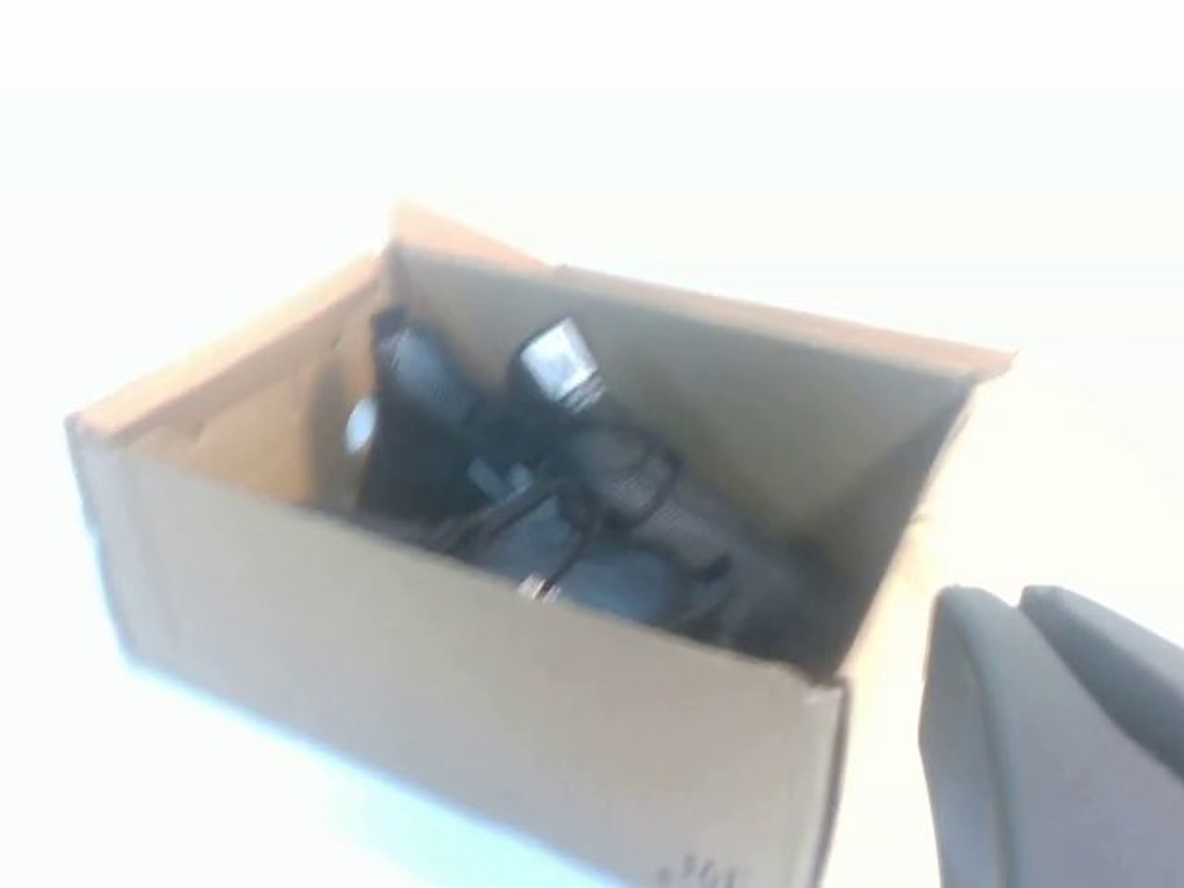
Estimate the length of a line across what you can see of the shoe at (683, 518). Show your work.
Physical size ≈ 19.0 cm
Edges: (515, 357), (823, 653)
Size in the image = √((823 − 515)² + (653 − 357)²) = 427 px
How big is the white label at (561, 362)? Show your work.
Physical size ≈ 3.0 cm
Edges: (543, 333), (577, 388)
Size in the image = √((577 − 543)² + (388 − 333)²) = 65 px
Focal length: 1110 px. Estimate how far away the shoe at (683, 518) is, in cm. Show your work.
Distance from the camera = focal length × physical size / size in the image = 1110 × 19.0 / 427 = 49.4 cm
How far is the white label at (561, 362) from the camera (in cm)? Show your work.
Distance from the camera = focal length × physical size / size in the image = 1110 × 3.0 / 65 = 51.2 cm
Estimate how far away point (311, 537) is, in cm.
41.8
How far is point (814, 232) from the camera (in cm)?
76.2
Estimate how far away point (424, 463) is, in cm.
54.0
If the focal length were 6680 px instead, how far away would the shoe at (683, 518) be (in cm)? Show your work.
Distance from the camera = focal length × physical size / size in the image = 6680 × 19.0 / 427 = 297.2 cm
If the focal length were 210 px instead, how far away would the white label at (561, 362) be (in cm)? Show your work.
Distance from the camera = focal length × physical size / size in the image = 210 × 3.0 / 65 = 9.7 cm
